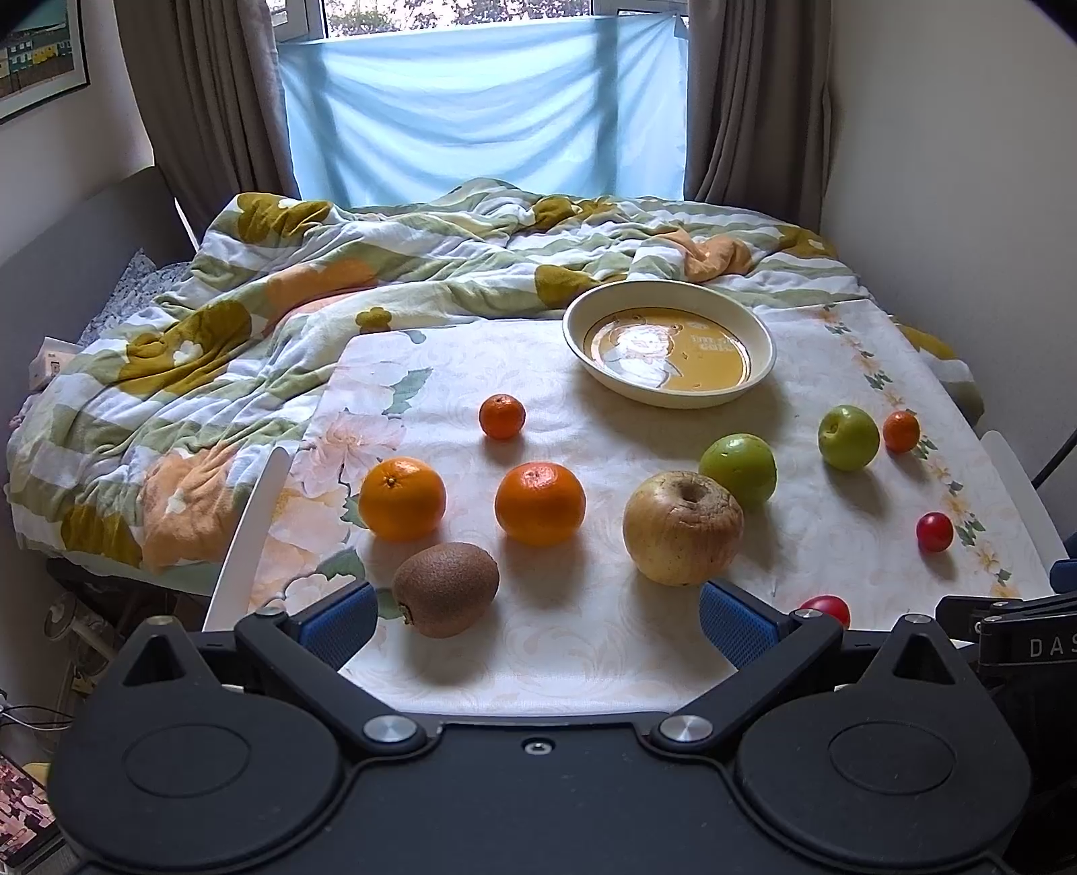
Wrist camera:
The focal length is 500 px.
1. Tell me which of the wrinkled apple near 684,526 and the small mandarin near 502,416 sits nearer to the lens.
The wrinkled apple.
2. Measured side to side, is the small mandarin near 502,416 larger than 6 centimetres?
No.
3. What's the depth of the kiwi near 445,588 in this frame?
Approximately 26.7 centimetres.
